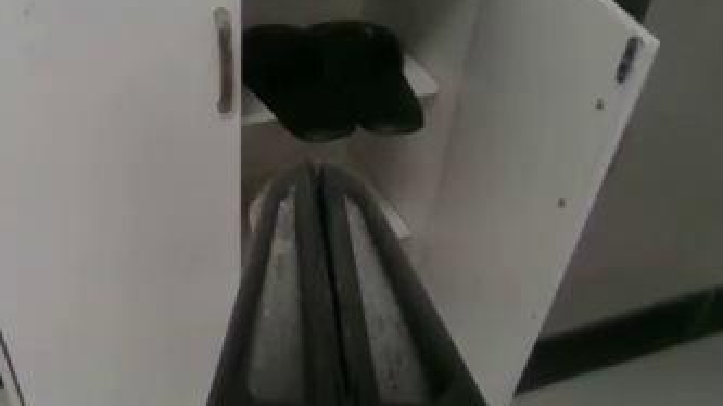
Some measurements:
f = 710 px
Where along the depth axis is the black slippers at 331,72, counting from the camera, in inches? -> 25.9 inches.
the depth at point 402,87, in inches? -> It's 25.8 inches away.
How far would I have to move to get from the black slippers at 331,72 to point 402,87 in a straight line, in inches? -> roughly 2.6 inches
